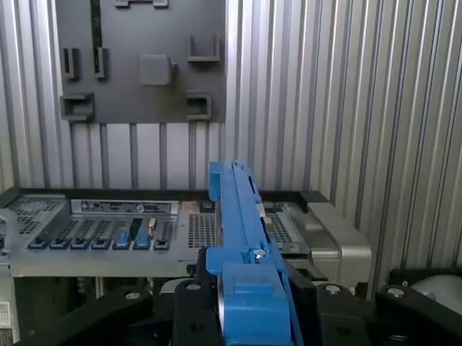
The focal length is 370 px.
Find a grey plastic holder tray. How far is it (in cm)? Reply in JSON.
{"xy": [140, 6], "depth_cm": 45.0}
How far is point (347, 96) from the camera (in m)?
0.493
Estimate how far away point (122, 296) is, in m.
0.109
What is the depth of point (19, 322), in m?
0.358
